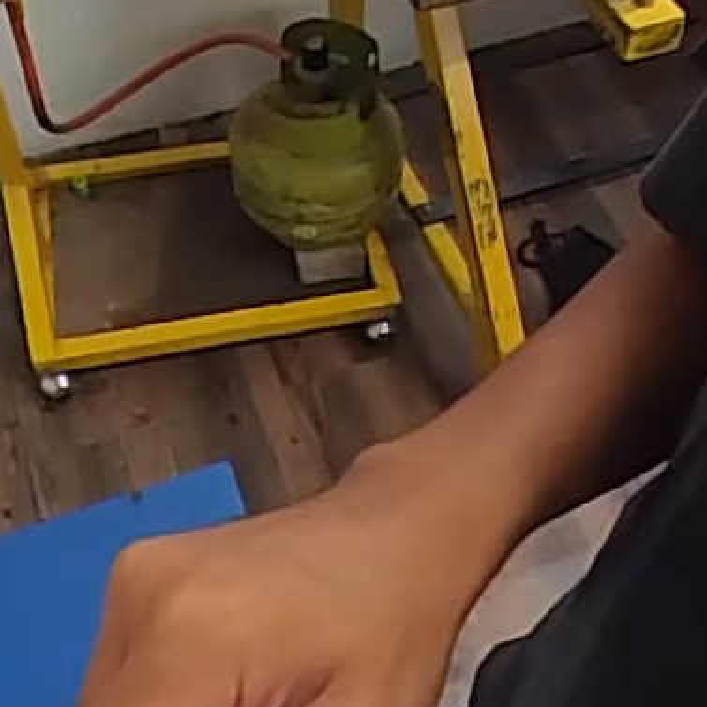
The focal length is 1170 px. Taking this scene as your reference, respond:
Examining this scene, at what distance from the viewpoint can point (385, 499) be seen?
1.037 ft

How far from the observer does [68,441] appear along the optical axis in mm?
1752

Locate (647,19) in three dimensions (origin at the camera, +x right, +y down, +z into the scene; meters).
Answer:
(0.281, -0.317, 1.087)

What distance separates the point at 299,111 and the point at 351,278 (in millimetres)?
344

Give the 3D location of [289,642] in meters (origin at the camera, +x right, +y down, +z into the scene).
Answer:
(-0.014, 0.062, 0.259)

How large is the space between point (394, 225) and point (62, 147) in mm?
600

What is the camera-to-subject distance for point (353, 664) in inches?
10.40

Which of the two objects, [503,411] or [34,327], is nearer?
[503,411]

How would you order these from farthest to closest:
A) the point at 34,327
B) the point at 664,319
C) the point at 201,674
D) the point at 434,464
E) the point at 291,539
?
the point at 34,327 → the point at 664,319 → the point at 434,464 → the point at 291,539 → the point at 201,674

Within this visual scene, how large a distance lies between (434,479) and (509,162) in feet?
5.565

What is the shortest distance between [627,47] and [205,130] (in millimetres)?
1157

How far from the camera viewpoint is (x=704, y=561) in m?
0.371

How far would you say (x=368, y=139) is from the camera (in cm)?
162.8

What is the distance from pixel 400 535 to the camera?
0.989 ft

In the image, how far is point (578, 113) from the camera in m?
1.985

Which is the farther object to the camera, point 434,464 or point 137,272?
point 137,272

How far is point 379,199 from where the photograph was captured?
67.62 inches

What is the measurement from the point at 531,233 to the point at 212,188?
56.3 cm

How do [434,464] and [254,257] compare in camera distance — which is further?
[254,257]

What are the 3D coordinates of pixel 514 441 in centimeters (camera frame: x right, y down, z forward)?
(4.6, 2.5, 34.0)

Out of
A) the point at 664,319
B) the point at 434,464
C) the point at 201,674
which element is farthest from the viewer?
the point at 664,319

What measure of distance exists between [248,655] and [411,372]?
1.482 m

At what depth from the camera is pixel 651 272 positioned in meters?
0.426
